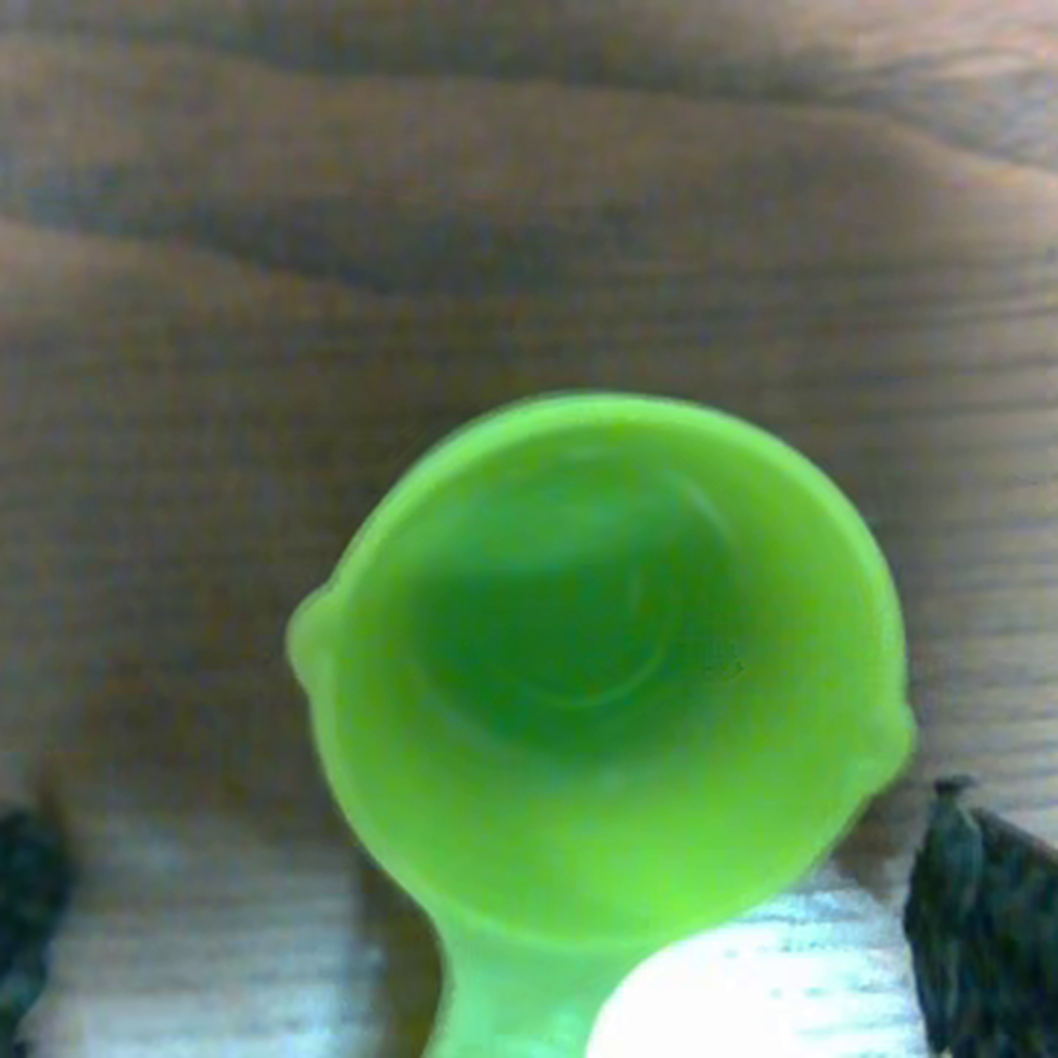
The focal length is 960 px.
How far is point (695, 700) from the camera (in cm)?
9.1
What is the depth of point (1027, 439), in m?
0.099
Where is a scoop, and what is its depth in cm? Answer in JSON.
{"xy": [595, 645], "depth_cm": 9.4}
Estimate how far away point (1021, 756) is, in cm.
10.3
